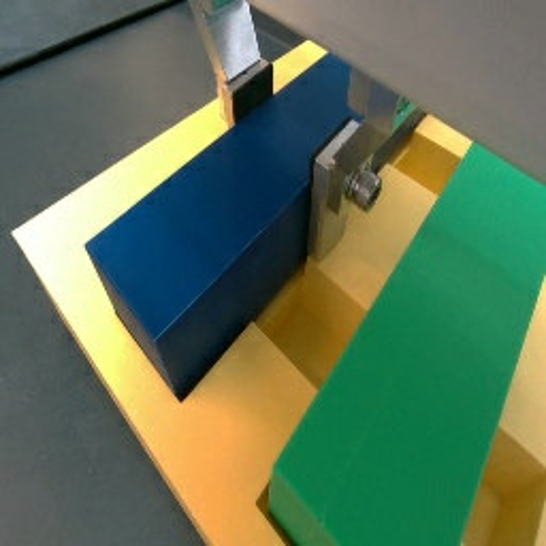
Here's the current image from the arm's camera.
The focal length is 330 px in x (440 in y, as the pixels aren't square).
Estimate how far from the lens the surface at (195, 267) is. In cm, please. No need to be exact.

10

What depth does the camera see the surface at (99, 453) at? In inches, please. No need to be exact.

6

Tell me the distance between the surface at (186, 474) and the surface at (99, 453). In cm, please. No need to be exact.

8

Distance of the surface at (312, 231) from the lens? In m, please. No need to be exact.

0.13

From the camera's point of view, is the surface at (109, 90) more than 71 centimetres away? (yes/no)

no

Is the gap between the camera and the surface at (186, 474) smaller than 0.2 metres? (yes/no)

yes

